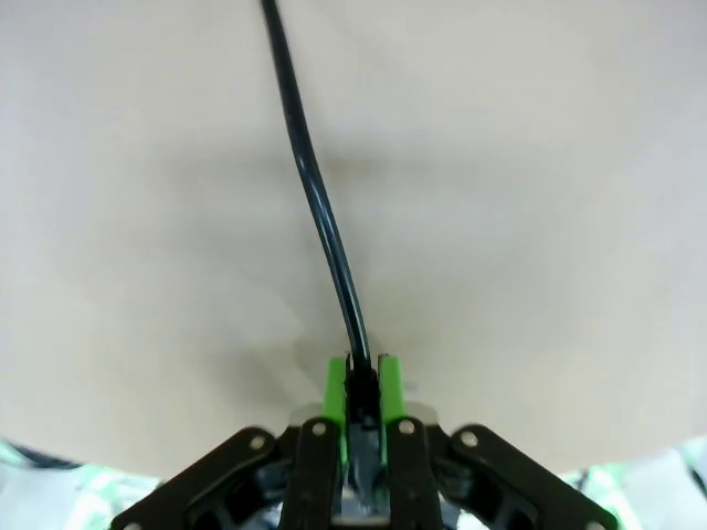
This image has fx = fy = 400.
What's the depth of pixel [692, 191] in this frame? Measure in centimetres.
17cm.

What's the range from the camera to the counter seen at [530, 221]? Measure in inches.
7in.

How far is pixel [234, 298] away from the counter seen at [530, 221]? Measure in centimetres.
14cm.

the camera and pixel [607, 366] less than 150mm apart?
No.

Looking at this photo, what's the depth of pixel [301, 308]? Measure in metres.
0.18m.

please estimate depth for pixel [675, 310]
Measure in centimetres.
19cm.

